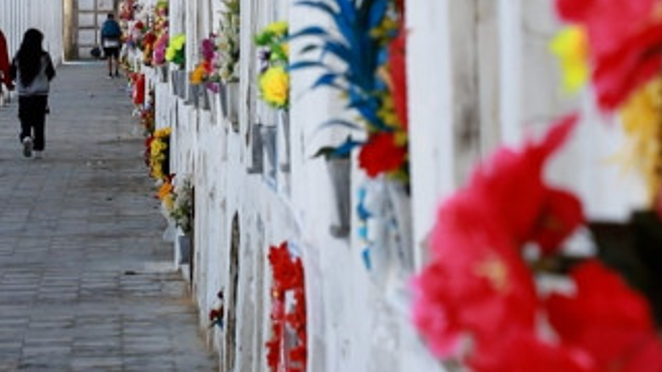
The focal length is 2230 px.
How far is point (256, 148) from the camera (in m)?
11.13
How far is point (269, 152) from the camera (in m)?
10.34
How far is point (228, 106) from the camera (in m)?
13.56
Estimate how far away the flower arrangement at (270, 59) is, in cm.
918.8
